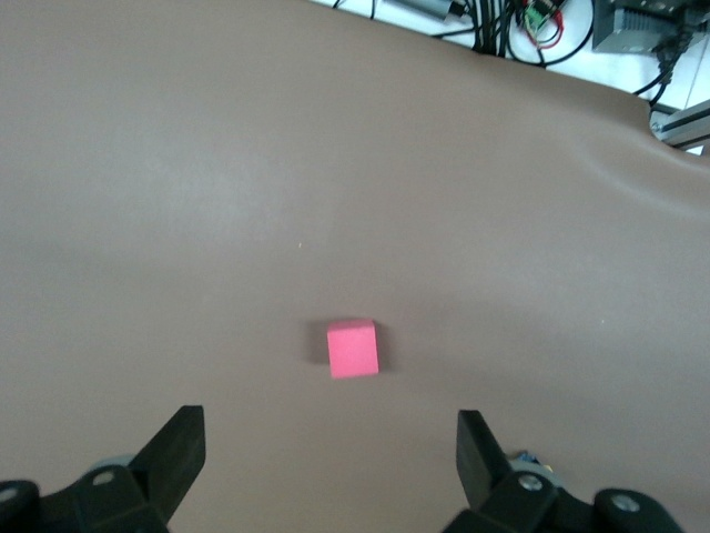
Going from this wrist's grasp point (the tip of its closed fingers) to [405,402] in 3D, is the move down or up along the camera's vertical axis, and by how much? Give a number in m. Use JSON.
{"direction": "down", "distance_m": 0.121}

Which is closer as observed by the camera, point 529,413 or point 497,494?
point 497,494

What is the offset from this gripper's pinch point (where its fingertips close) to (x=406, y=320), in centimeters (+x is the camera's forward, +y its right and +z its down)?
(43.0, 7.7, 0.5)

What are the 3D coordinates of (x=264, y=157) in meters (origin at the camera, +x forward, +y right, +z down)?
(0.580, -0.127, -0.154)

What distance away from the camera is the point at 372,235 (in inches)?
23.12

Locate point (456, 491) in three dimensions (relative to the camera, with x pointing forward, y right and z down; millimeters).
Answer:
(608, 139, 313)

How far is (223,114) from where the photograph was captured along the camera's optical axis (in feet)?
1.89

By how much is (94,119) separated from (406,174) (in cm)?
42.6

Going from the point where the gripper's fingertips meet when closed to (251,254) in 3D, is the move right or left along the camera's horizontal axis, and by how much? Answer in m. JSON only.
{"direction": "left", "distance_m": 0.136}

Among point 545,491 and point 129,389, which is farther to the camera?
point 129,389

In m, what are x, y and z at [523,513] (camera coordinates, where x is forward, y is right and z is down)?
(0.092, 0.036, 0.052)

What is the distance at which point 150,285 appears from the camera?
586mm

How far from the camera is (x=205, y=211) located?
582 mm

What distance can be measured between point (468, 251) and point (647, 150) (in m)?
0.28

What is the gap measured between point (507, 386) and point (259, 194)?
43.5 centimetres

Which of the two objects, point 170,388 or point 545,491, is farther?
point 170,388

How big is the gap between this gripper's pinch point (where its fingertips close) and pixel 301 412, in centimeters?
46.0

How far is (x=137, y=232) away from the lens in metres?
0.58

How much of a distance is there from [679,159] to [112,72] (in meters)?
0.77

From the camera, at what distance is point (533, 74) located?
0.58m

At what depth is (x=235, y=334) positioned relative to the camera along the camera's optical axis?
591 millimetres

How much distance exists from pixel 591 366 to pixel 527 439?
136mm

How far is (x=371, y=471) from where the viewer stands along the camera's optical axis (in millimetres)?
604

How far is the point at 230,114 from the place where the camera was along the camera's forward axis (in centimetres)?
57.6

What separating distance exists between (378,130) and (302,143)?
0.10 metres
